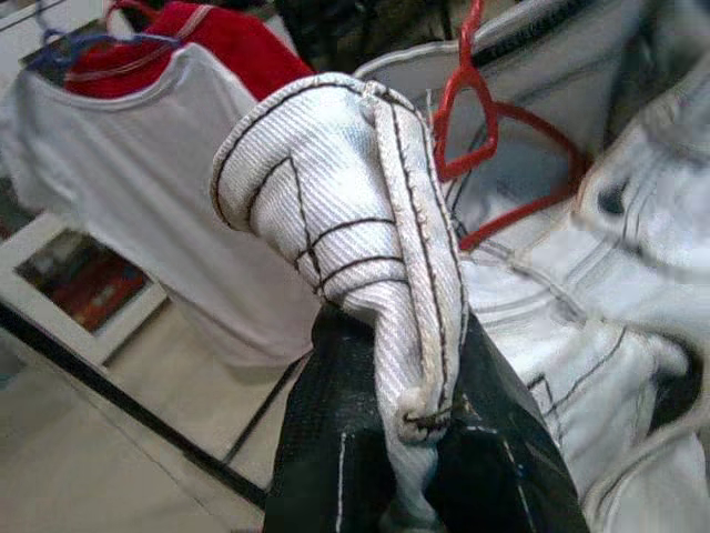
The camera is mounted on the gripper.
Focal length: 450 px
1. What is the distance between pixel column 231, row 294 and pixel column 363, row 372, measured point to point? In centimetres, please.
79.6 centimetres.
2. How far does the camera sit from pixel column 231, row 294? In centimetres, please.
82.1 centimetres.
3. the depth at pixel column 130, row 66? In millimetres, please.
598 millimetres.
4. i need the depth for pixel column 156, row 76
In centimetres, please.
59.6 centimetres.
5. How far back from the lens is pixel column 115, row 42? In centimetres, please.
58.1 centimetres.
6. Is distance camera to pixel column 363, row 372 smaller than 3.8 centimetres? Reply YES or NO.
NO.
